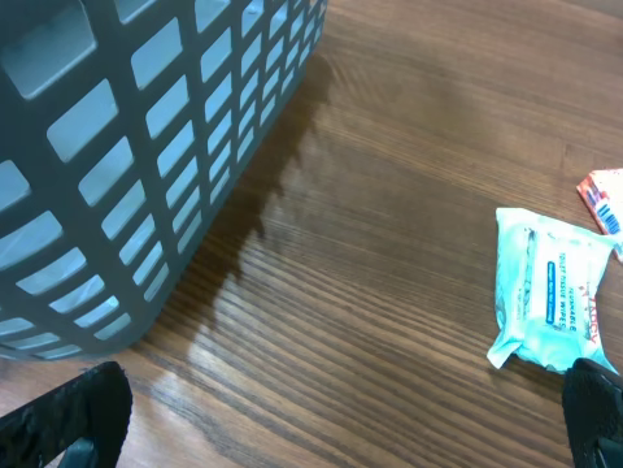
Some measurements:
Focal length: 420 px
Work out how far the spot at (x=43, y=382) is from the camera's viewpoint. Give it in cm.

24.5 centimetres

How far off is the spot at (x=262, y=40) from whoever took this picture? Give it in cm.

23.0 centimetres

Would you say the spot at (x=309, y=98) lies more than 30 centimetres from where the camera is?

yes

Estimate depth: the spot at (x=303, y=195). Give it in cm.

32.4 centimetres

